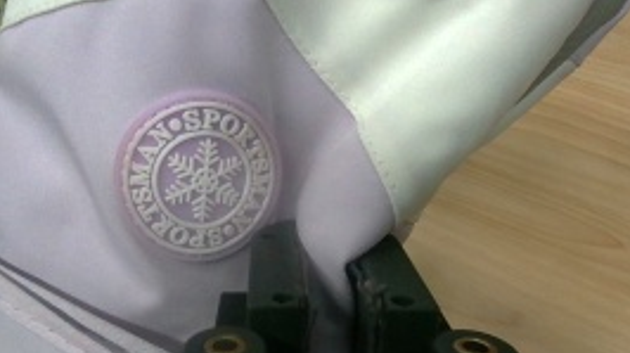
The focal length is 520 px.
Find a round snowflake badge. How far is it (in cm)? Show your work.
Pixel: (197, 164)
Edge pixels: (186, 99), (215, 258)
Size in the image = sqrt((215 - 186)^2 + (258 - 99)^2) = 162 px
True size: about 3.2 cm
Distance from the camera = focal length * true size / size in the image = 520 * 3.2 / 162 = 10.3 cm
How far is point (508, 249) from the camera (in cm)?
26.3
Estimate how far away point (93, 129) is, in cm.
9.4
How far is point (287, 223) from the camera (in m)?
0.107
